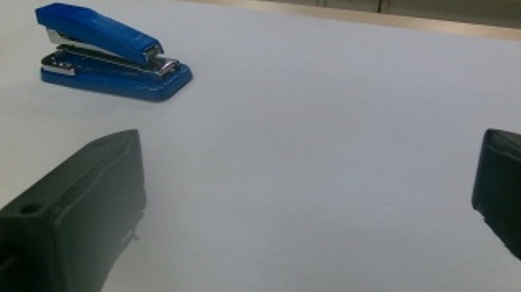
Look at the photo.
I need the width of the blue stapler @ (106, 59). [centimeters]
5.9 centimeters
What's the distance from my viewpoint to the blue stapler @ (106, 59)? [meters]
0.293 meters from the camera.
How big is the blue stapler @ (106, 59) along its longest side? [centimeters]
Around 12.6 centimeters long.
